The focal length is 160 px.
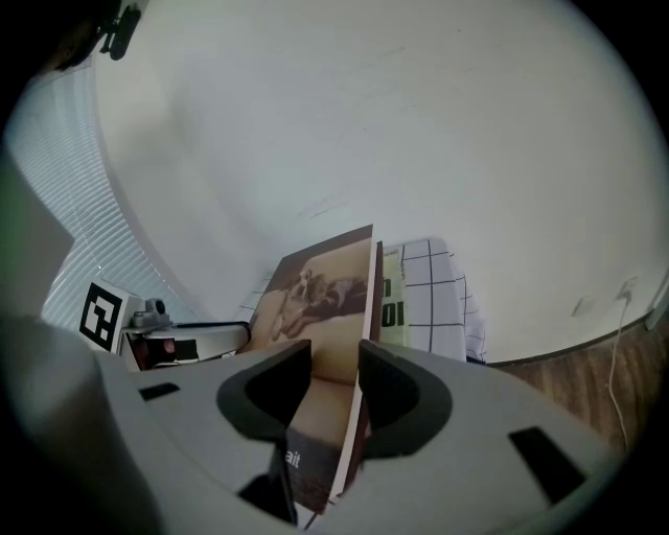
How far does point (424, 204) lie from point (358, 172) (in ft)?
0.446

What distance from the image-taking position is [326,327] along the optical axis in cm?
12.4

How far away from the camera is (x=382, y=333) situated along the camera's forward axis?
0.485ft

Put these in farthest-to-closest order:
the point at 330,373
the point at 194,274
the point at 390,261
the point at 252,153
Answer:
1. the point at 194,274
2. the point at 252,153
3. the point at 390,261
4. the point at 330,373

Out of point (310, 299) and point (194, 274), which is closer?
point (310, 299)

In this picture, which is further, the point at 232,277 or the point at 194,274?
the point at 232,277

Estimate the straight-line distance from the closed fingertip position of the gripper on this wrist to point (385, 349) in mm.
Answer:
42

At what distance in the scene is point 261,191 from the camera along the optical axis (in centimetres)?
38.0

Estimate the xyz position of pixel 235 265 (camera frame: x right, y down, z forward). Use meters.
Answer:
(-0.359, 0.002, 0.514)

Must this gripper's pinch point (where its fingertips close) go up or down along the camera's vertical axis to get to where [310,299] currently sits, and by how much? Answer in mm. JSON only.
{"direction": "up", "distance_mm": 21}

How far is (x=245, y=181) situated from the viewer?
14.82 inches

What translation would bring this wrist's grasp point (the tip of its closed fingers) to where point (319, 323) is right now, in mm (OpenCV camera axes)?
(-7, -4, 22)

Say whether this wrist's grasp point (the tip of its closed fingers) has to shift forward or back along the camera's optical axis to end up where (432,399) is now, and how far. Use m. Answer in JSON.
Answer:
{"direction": "back", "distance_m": 0.066}

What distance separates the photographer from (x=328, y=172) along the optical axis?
0.948 ft

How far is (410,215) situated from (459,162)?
0.417ft

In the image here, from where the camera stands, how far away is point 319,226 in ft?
1.247

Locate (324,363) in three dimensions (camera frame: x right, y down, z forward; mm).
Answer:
(-8, 75, 109)

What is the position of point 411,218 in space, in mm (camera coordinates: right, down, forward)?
(146, -89, 281)

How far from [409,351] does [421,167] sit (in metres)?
0.274

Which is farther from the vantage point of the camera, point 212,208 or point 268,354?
point 212,208

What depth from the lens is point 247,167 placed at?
1.134 ft

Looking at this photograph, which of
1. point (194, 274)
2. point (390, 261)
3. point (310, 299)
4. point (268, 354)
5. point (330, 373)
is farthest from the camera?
point (194, 274)

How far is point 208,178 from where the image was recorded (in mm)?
417

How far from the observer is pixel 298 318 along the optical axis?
0.142 m

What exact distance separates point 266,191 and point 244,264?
11.77 inches

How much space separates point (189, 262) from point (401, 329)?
0.581 meters

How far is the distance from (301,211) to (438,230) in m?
0.308
